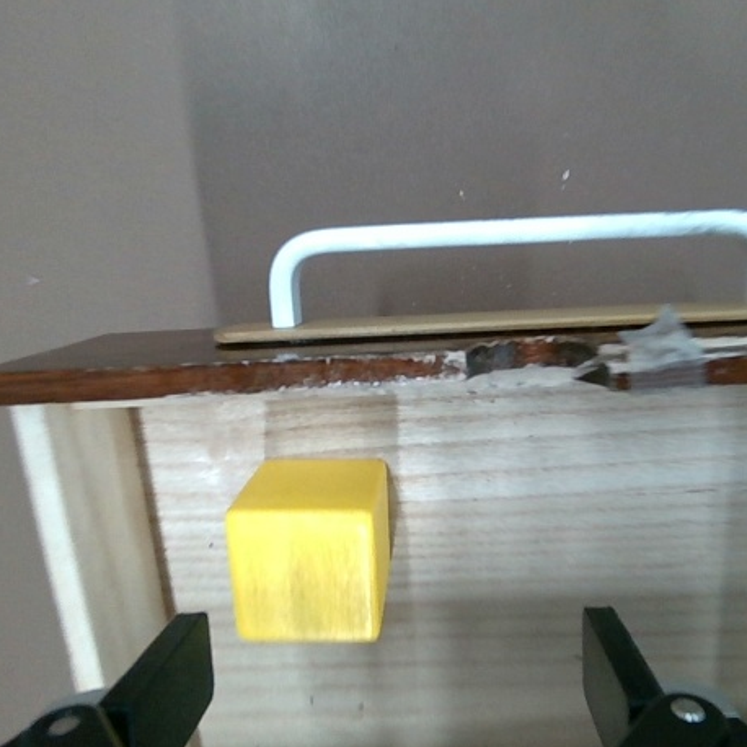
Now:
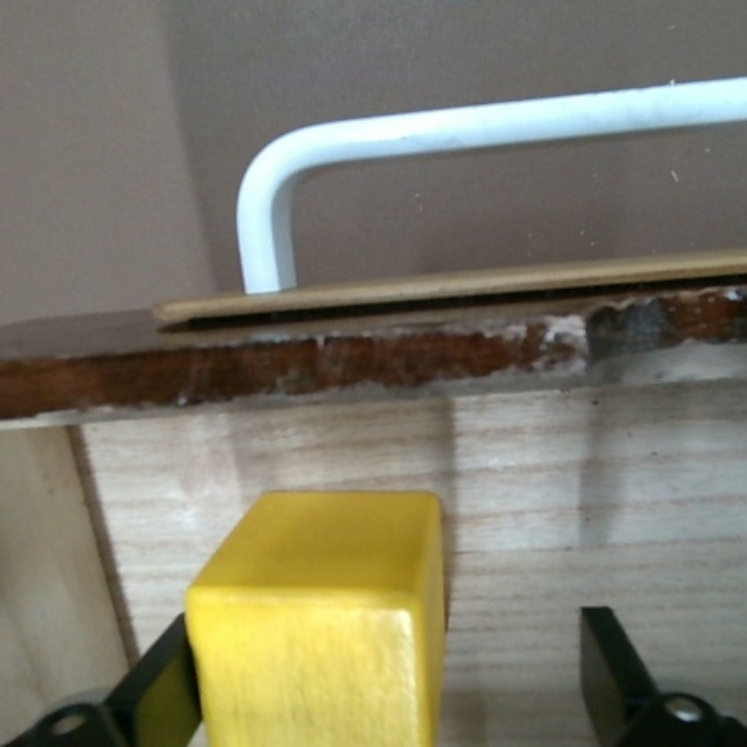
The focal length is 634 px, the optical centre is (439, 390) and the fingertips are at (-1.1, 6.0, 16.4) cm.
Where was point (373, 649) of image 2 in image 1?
[343, 547]
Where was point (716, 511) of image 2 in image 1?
[572, 475]
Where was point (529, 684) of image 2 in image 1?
[448, 596]
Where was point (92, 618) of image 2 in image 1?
[140, 545]
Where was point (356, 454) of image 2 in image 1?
[333, 432]
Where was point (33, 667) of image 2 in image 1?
[111, 571]
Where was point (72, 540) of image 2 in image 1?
[131, 489]
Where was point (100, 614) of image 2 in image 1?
[145, 543]
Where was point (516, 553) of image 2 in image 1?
[439, 503]
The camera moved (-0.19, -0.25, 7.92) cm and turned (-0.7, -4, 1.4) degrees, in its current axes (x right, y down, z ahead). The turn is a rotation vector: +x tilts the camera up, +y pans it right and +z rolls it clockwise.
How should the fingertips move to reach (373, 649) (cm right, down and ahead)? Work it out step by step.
Same point in image 1: (343, 547)
Lens distortion: small
Without the rotation = (343, 547) rotated by (0.7, 4, -1.4) degrees = (392, 539)
Shift in y = 539 - 649 = -110 px
Pixels from centre = 539 - 390 = 149 px
Depth = (focal length * move down - pixels from centre * move ahead) / shift = (634 * (-0.25) - 149 * 7.92) / (-110) = (-158.5 - 1180.08) / (-110) = -1338.58 / (-110) = 12.2 cm
Right of the camera = (x - centre x) * depth / focal length = (373 - 439) * 12.2 / 634 = -1.3 cm
Down from the camera = (y - centre y) * depth / focal length = (649 - 390) * 12.2 / 634 = 5.0 cm
Offset = (right, down, depth) - fingertips = (-1.3, 5.0, 12.2) - (-1.1, 6.0, 16.4) = (-0.2, -1.0, -4.2) cm
If I closed now, would that point be between the fingertips? maybe
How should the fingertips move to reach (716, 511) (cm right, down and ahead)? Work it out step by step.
Same point in image 1: (572, 475)
Lens distortion: small
Without the rotation = (572, 475) rotated by (0.7, 4, -1.4) degrees = (621, 465)
Shift in x = 621 - 716 = -95 px
Pixels from centre = 621 - 439 = 182 px
Depth = (focal length * move right - pixels from centre * move ahead) / shift = (634 * (-0.19) - 182 * 7.92) / (-95) = (-120.46 - 1441.44) / (-95) = -1561.9 / (-95) = 16.4 cm
Right of the camera = (x - centre x) * depth / focal length = (716 - 439) * 16.4 / 634 = 7.2 cm
Down from the camera = (y - centre y) * depth / focal length = (511 - 390) * 16.4 / 634 = 3.1 cm
Offset = (right, down, depth) - fingertips = (7.2, 3.1, 16.4) - (-1.1, 6.0, 16.4) = (8.3, -2.9, 0.0) cm
If I closed now, would that point be between the fingertips? no
